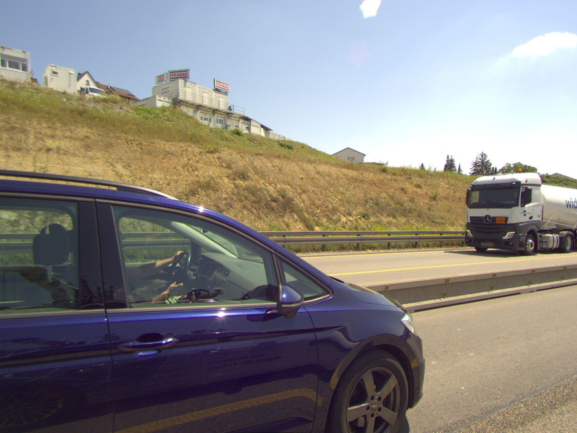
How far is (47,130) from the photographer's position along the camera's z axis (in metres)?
19.1

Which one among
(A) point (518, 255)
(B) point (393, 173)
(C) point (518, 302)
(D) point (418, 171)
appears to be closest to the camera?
(C) point (518, 302)

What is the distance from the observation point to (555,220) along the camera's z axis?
64.1 feet

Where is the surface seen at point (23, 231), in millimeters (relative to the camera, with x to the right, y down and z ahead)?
(-1071, 58, 1402)

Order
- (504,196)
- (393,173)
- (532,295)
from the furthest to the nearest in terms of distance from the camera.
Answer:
(393,173) → (504,196) → (532,295)

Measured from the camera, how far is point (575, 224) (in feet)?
67.0

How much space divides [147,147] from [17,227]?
2144 cm

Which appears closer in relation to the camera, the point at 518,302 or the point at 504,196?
the point at 518,302

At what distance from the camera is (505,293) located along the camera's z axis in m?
7.35

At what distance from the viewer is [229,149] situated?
81.5 feet

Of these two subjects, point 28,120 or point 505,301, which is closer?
point 505,301

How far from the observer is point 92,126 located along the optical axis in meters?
20.9

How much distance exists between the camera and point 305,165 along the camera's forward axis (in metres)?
27.1

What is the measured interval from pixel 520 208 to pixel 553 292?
33.9 feet

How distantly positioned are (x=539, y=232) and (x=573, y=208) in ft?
12.8

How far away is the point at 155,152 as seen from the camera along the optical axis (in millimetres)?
21069

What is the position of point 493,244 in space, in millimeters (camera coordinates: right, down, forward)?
(9634, 1270, 16994)

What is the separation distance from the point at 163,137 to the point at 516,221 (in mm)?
20322

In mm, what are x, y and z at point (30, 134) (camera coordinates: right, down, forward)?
(-13597, -4153, 18319)

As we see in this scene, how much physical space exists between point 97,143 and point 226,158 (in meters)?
7.65

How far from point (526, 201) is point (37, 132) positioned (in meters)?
24.7

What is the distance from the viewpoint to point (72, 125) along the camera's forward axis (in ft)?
66.8

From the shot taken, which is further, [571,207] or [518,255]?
[571,207]
